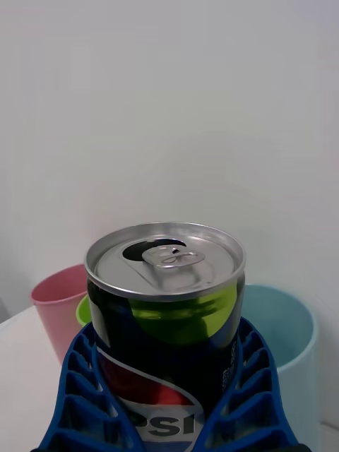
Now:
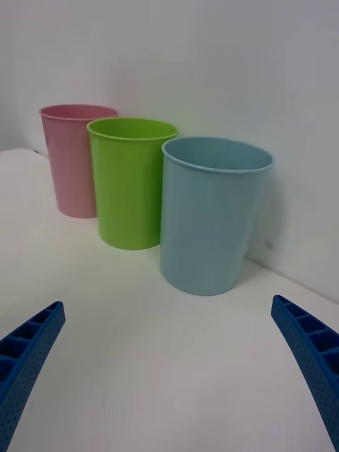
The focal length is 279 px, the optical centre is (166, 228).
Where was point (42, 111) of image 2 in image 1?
[33, 294]
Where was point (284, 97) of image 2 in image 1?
[294, 231]
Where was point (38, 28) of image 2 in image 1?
[29, 203]
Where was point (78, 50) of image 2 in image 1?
[65, 215]
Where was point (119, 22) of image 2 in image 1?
[94, 187]
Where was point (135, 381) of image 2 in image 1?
out of view
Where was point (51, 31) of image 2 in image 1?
[39, 203]
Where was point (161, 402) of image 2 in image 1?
out of view
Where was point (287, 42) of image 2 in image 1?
[275, 175]
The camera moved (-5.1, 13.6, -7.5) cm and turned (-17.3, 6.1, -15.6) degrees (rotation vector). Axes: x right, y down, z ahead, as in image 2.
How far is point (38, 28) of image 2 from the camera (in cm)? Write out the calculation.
Match in image 1: (29, 203)
Lens distortion: too large to triangulate
Depth: about 71.1 cm
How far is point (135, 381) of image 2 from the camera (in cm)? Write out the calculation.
Match in image 1: out of view, so can't triangulate
Depth: about 33.4 cm
